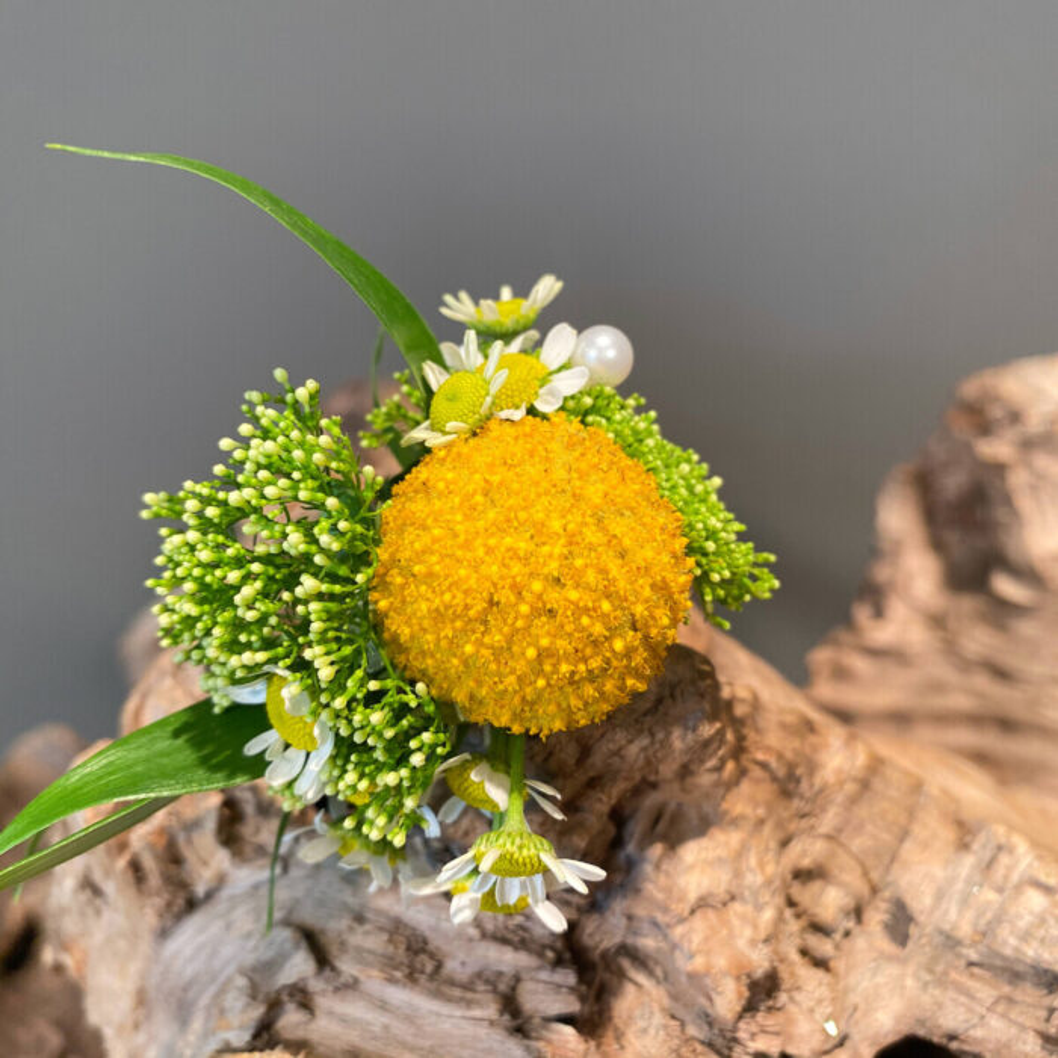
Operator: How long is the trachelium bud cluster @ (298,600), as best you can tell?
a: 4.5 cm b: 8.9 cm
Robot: a
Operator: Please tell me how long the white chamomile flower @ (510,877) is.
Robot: 1.8 cm
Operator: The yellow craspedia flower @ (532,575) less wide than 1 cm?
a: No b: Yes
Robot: a
